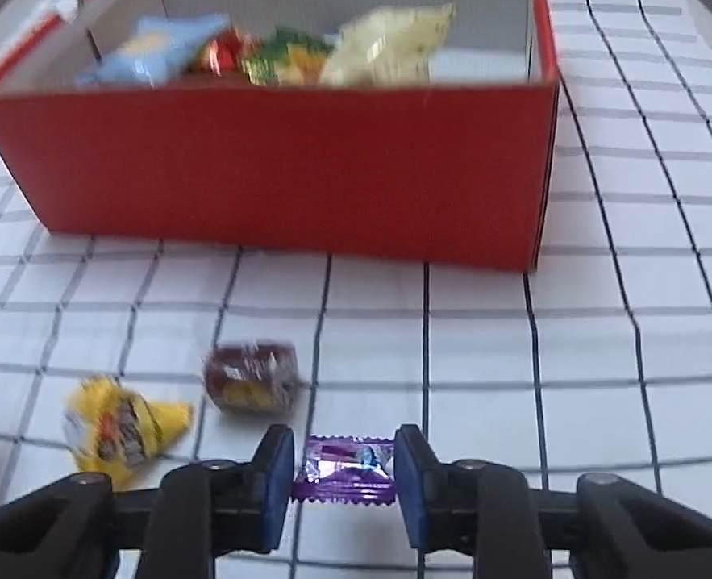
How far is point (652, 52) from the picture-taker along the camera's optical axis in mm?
399

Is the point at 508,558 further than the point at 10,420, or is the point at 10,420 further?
the point at 10,420

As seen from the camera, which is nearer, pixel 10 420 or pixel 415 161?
pixel 415 161

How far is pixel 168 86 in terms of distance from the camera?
0.22m

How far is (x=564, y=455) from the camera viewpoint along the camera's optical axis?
22.6cm

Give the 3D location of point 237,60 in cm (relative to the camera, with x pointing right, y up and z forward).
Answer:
(-7.1, 13.9, 34.0)

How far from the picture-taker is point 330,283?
0.29 meters

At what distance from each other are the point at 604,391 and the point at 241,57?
276 millimetres

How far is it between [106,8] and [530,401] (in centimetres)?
35.2

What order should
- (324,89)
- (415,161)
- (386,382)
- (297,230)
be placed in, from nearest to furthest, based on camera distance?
(324,89)
(415,161)
(386,382)
(297,230)

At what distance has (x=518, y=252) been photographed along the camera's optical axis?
0.889 ft

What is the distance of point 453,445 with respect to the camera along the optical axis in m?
0.23

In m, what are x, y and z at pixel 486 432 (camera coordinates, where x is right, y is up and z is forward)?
(0.053, -0.058, 0.237)

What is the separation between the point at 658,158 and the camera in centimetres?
32.6

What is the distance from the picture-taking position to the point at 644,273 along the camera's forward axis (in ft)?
0.91

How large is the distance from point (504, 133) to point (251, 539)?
0.564 feet

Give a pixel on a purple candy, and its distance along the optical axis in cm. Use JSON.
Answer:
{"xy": [343, 465], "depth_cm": 13.6}

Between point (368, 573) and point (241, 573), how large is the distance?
0.05 m
